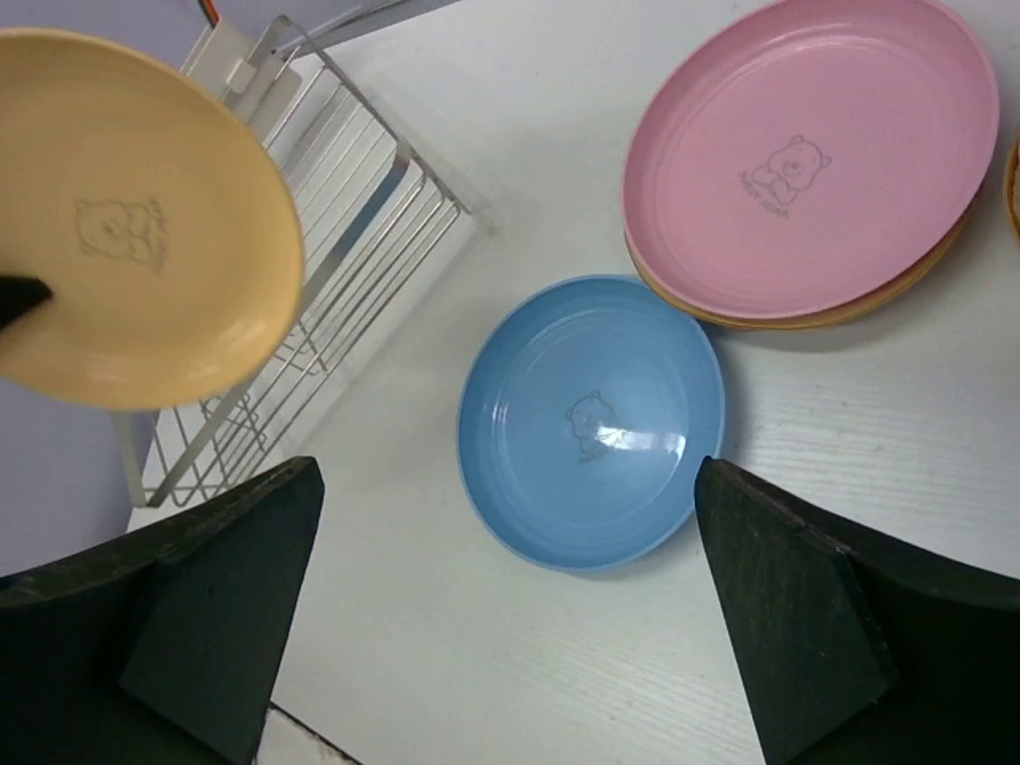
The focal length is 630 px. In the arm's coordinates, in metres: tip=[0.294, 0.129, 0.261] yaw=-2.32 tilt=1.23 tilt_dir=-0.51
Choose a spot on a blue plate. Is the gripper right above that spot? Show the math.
Blue plate: pixel (593, 405)
Where the gripper would land: (768, 527)
Error right in the picture ≈ -0.104 m
Error up in the picture ≈ 0.085 m
Picture right, in the arm's axes = (cos(yaw), sin(yaw)) = (cos(-2.32), sin(-2.32)) = (-0.681, -0.732)
Picture up, in the arm's axes = (-sin(yaw), cos(yaw)) = (0.732, -0.681)
Move = error right × picture right + error up × picture up = -0.104 × (-0.681, -0.732) + 0.085 × (0.732, -0.681) = (0.133, 0.018) m
Target = tip + move = (0.294, 0.129) + (0.133, 0.018) = (0.427, 0.147) m
Length of the move = √(0.133² + 0.018²) = 0.134 m
Lined up (within 0.02 m)? 0.134 ≥ 0.02, so no
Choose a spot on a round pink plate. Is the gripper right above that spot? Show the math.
Round pink plate: pixel (816, 147)
Where the gripper would land: (768, 527)
Error right in the picture ≈ 0.059 m
Error up in the picture ≈ 0.212 m
Picture right, in the arm's axes = (cos(yaw), sin(yaw)) = (cos(-2.32), sin(-2.32)) = (-0.681, -0.732)
Picture up, in the arm's axes = (-sin(yaw), cos(yaw)) = (0.732, -0.681)
Move = error right × picture right + error up × picture up = 0.059 × (-0.681, -0.732) + 0.212 × (0.732, -0.681) = (0.115, -0.188) m
Target = tip + move = (0.294, 0.129) + (0.115, -0.188) = (0.409, -0.059) m
Length of the move = √(0.115² + (-0.188)²) = 0.220 m
Lined up (within 0.02 m)? 0.220 ≥ 0.02, so no
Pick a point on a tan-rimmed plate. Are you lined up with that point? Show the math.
Tan-rimmed plate: pixel (147, 206)
Where the gripper would land: (768, 527)
Error right in the picture ≈ -0.238 m
Error up in the picture ≈ 0.162 m
Picture right, in the arm's axes = (cos(yaw), sin(yaw)) = (cos(-2.32), sin(-2.32)) = (-0.681, -0.732)
Picture up, in the arm's axes = (-sin(yaw), cos(yaw)) = (0.732, -0.681)
Move = error right × picture right + error up × picture up = -0.238 × (-0.681, -0.732) + 0.162 × (0.732, -0.681) = (0.281, 0.064) m
Target = tip + move = (0.294, 0.129) + (0.281, 0.064) = (0.575, 0.193) m
Length of the move = √(0.281² + 0.064²) = 0.288 m
Lined up (within 0.02 m)? 0.288 ≥ 0.02, so no
